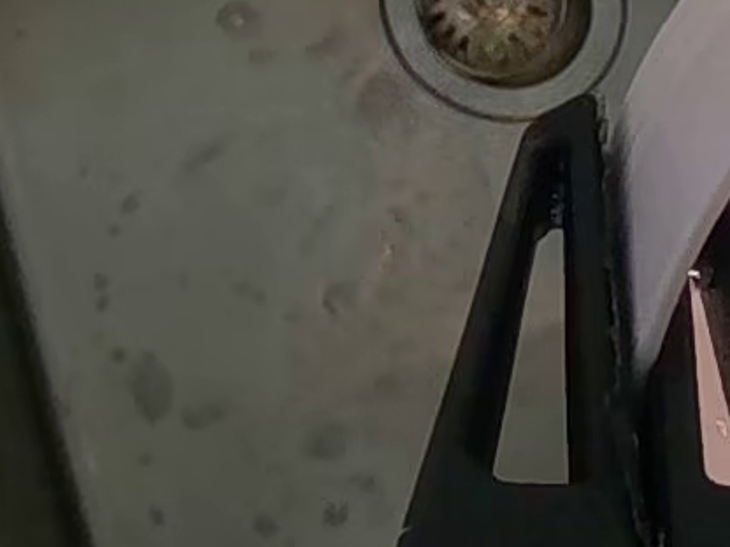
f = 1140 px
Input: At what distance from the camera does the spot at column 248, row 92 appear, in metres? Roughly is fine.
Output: 0.51 metres
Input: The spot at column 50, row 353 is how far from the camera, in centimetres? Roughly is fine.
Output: 49 centimetres
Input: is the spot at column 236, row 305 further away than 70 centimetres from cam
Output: no
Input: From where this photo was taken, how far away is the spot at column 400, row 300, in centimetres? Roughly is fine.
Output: 50 centimetres
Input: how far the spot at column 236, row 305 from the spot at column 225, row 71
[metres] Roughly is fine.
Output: 0.10 metres
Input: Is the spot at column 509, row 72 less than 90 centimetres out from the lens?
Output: yes
